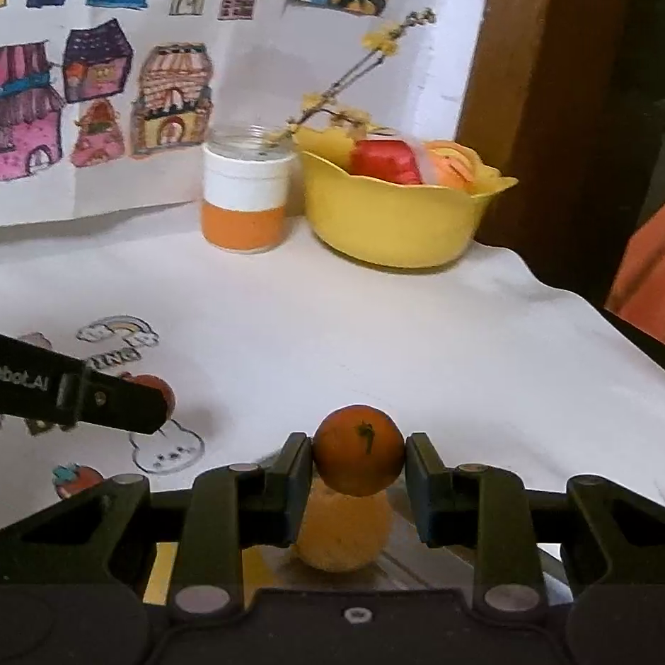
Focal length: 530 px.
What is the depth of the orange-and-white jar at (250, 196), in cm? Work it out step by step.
Physical size ~ 11.6 cm
Edge pixels: (248, 253), (254, 125)
Size in the image = sqrt((254 - 248)**2 + (253 - 125)**2) = 128 px
Distance = focal length * physical size / size in the image = 530 * 11.6 / 128 = 48.0 cm
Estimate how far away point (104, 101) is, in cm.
36.9
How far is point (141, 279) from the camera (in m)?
0.409
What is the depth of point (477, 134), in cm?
56.7
